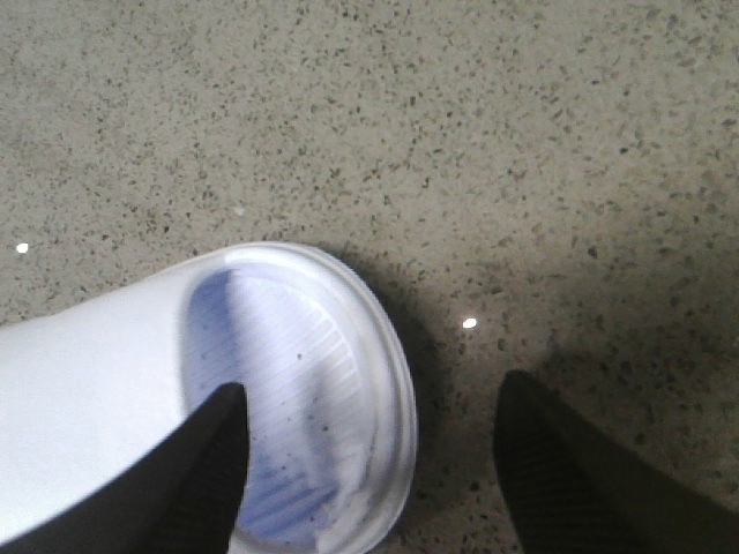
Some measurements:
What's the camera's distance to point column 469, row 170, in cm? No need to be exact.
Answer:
roughly 17 centimetres
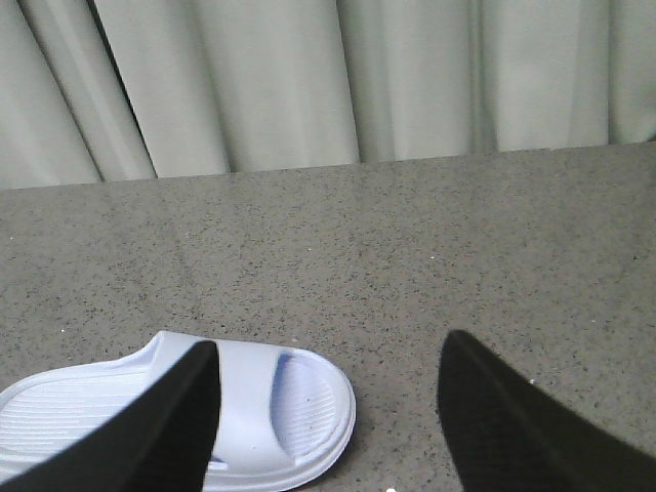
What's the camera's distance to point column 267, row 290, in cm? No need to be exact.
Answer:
roughly 44 centimetres
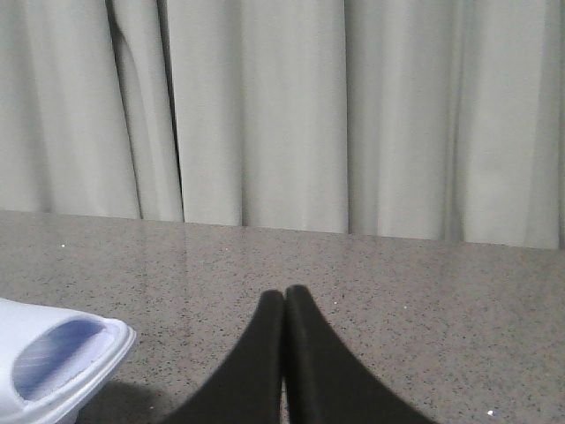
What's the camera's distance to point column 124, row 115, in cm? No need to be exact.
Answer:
roughly 68 centimetres
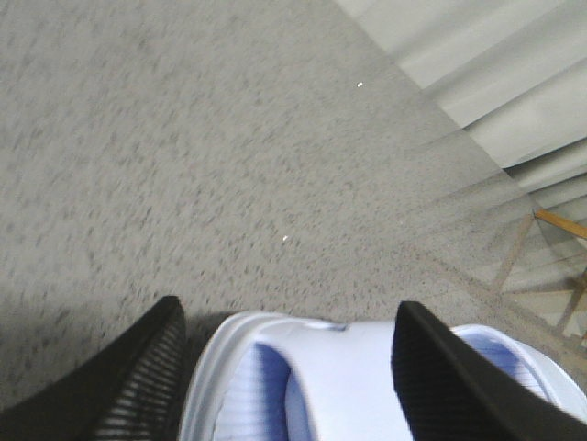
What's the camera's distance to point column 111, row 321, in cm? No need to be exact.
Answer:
roughly 18 centimetres
